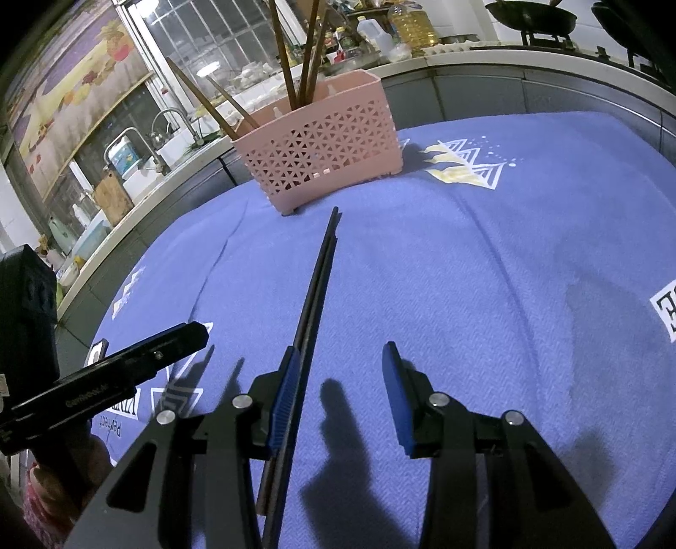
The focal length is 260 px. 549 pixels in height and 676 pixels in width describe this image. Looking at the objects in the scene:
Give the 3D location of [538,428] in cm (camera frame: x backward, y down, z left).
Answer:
(-7.7, 6.1, -8.7)

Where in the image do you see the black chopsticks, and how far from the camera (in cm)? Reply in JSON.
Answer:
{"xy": [315, 291], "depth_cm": 18.3}

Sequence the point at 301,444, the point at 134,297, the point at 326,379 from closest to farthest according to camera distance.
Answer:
1. the point at 301,444
2. the point at 326,379
3. the point at 134,297

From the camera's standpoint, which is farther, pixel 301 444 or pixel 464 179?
pixel 464 179

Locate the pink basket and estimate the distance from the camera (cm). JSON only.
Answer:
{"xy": [320, 143], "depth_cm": 22.6}

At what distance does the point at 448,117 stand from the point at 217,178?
2.606 ft

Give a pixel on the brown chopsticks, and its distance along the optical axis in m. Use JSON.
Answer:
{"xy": [306, 67], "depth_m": 0.174}

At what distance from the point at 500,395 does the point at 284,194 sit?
0.26 meters

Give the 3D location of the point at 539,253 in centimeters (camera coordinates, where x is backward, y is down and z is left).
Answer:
(-12.8, -2.3, -12.7)

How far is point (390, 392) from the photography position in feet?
0.33

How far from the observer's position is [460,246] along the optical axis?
0.16 metres

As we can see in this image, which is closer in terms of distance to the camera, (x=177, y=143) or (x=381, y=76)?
(x=381, y=76)

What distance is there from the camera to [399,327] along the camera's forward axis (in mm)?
142

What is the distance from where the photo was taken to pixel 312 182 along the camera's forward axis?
0.26m

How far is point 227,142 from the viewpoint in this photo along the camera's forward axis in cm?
60.3

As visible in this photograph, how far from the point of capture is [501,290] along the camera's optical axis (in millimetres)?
127

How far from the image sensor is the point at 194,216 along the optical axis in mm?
492

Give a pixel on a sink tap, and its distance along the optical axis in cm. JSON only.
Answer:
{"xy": [194, 133], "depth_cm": 83.0}

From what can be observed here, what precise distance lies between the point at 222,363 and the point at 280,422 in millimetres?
121

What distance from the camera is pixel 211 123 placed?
910mm

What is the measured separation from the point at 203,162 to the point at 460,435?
0.81 metres

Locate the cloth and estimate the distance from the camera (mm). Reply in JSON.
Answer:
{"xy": [485, 274], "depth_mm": 139}
